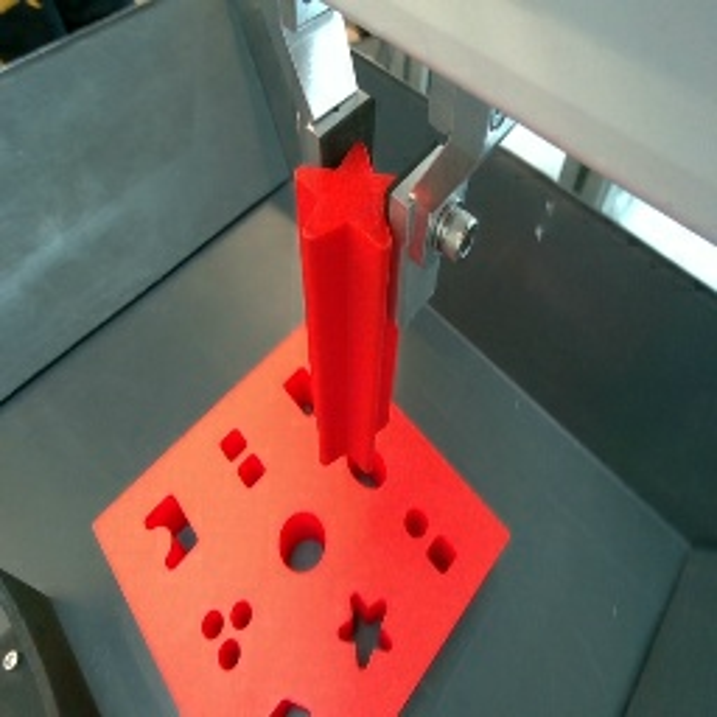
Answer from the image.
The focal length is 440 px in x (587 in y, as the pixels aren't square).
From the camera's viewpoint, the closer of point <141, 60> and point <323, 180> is point <323, 180>.
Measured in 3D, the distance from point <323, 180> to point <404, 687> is 0.265 metres.
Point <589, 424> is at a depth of 0.407 metres.
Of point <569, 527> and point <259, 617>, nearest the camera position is point <259, 617>.
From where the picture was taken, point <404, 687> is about 0.291 metres away.
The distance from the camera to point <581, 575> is 0.371 metres.
